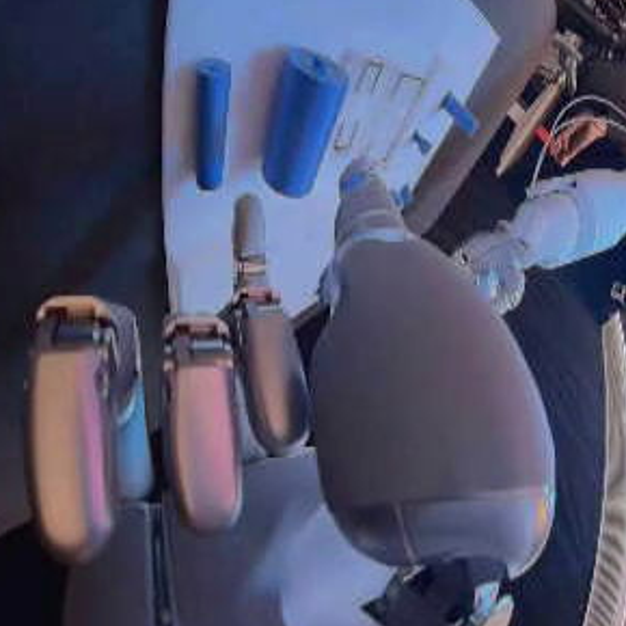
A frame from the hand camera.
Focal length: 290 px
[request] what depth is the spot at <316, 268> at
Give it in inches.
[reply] Looks like 14.3 in.
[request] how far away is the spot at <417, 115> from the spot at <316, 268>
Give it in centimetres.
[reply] It comes to 18.7 cm.
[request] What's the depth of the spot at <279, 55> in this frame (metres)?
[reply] Close to 0.119 m.
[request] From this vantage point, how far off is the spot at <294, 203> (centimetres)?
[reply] Around 22.7 cm.
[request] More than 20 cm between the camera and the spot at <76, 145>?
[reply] No.
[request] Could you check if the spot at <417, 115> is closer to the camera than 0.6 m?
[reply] Yes.
